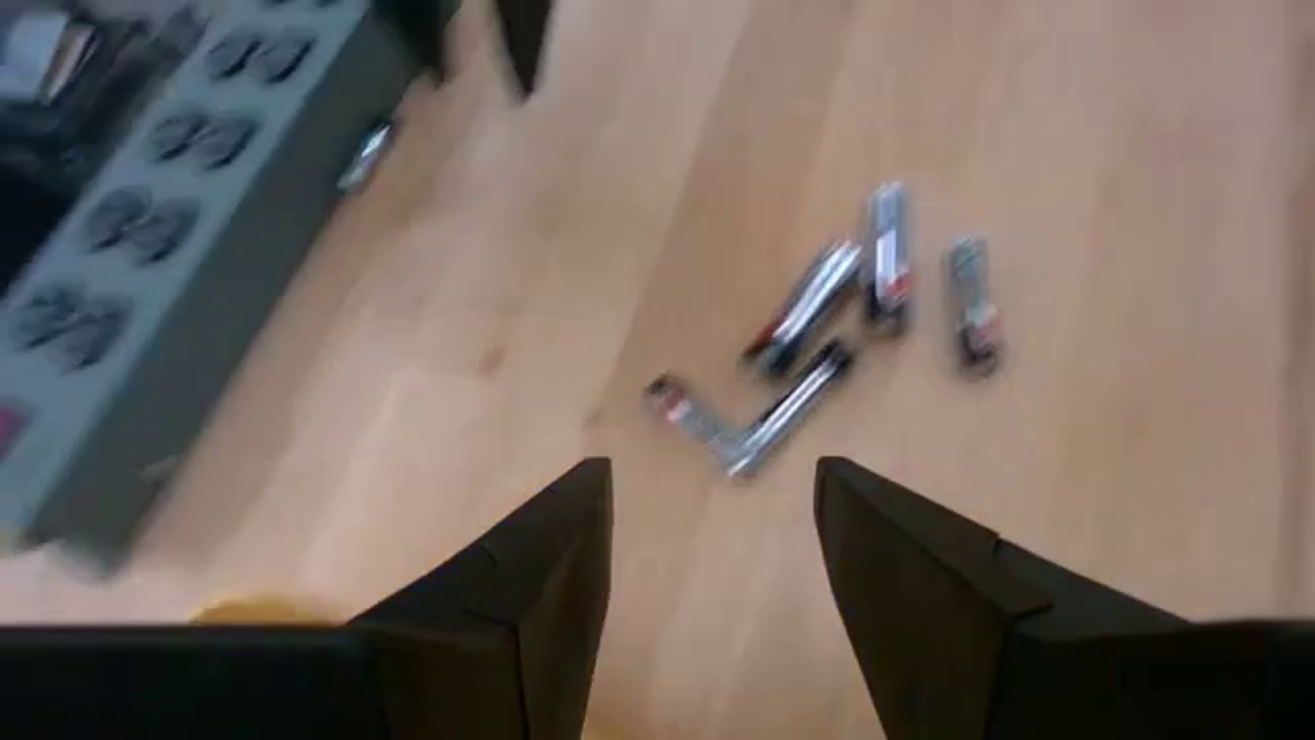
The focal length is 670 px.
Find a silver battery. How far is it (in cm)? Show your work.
Position in the image: (824, 286)
Edge pixels: (761, 370), (858, 242)
Apparent size = √((858 − 761)² + (370 − 242)²) = 161 px
Real size ≈ 5.3 cm
Depth = focal length × real size ÷ apparent size = 670 × 5.3 ÷ 161 = 22.1 cm
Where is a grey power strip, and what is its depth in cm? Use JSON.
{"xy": [148, 288], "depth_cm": 27.3}
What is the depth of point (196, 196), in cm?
28.9
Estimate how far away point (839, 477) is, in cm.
9.7
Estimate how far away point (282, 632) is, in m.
0.035
